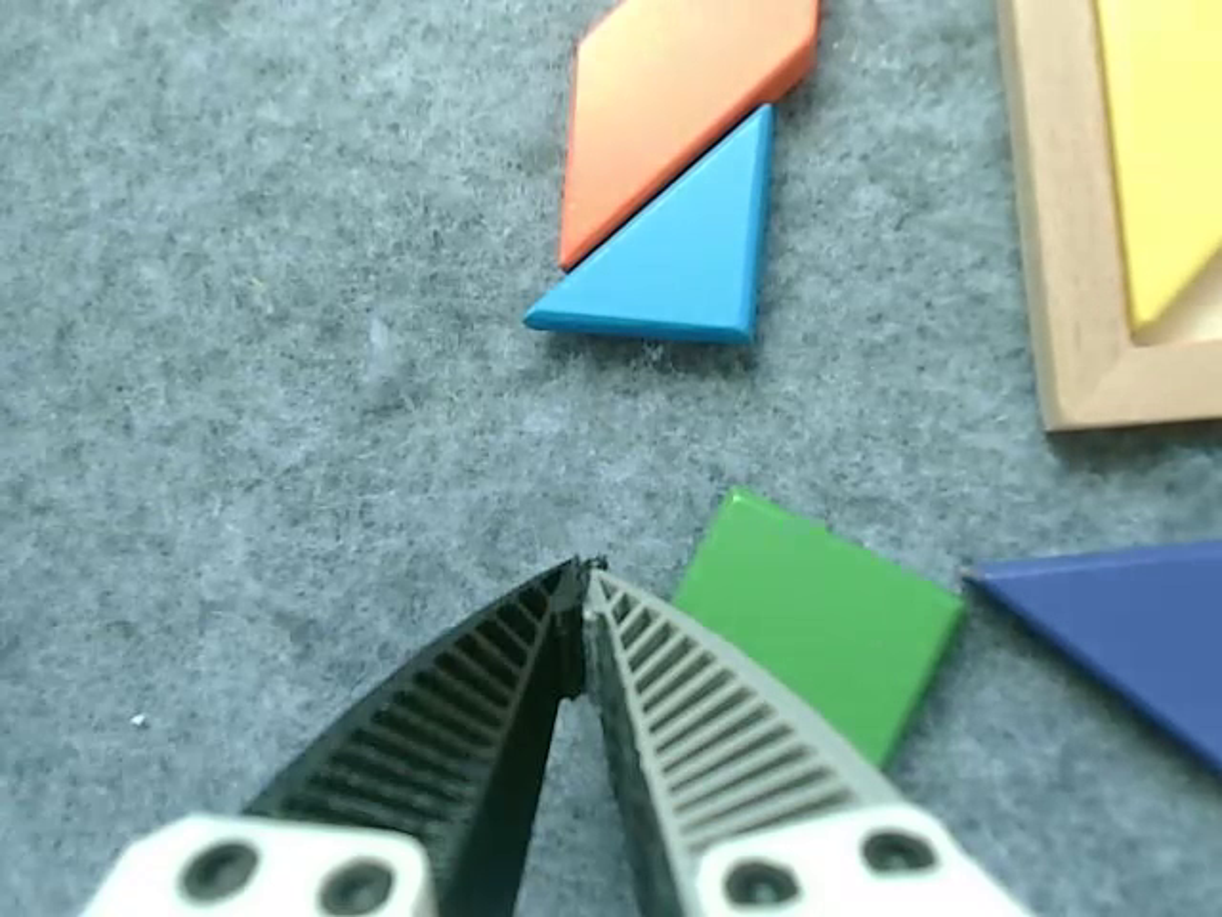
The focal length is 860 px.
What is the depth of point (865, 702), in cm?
11.7
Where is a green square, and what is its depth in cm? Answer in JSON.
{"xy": [823, 623], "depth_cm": 11.9}
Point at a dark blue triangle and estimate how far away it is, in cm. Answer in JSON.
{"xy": [1127, 610], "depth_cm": 11.2}
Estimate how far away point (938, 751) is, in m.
0.123
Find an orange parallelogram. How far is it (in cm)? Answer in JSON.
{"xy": [686, 85], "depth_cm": 12.6}
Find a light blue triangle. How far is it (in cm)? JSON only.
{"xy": [667, 268], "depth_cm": 12.5}
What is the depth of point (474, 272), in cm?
13.9
